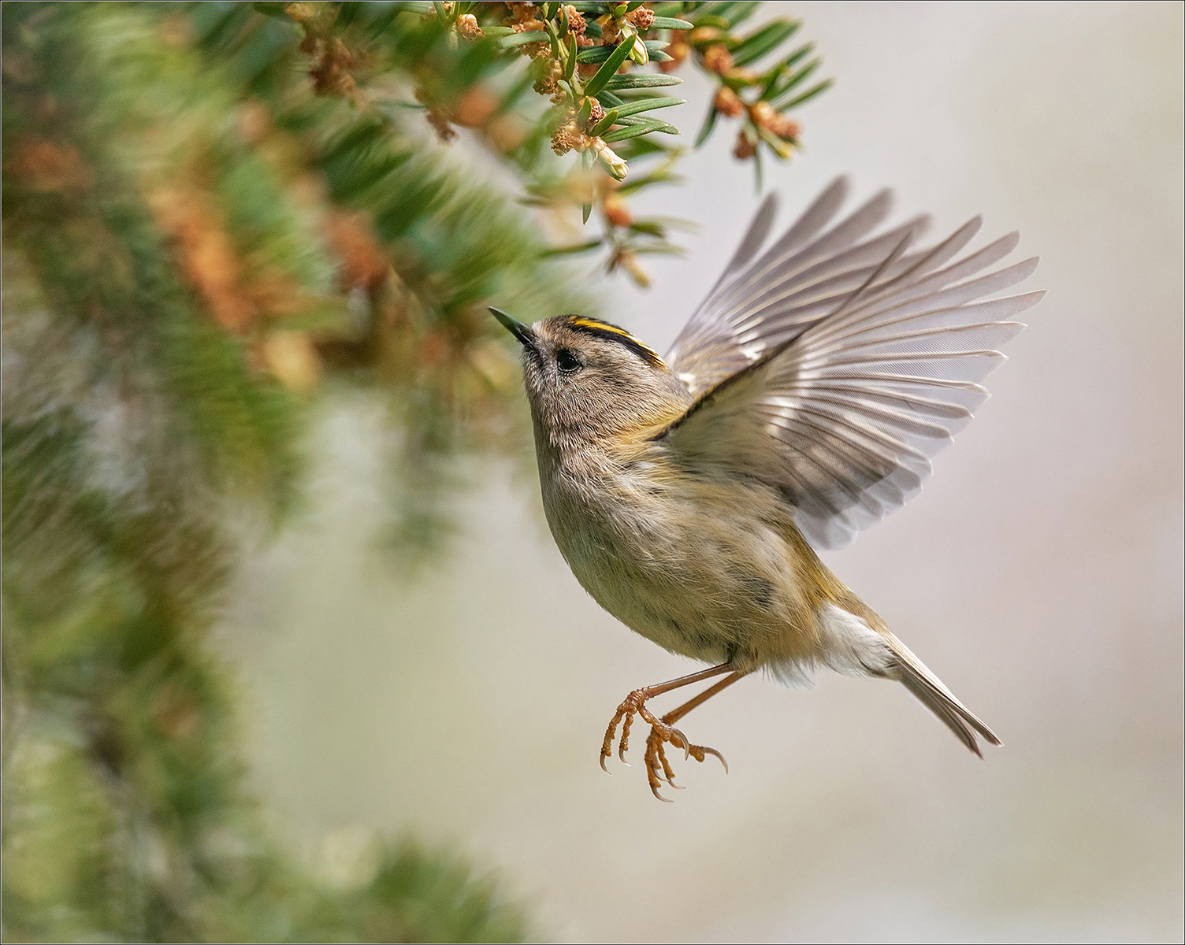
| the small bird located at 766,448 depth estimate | 8.3 inches |
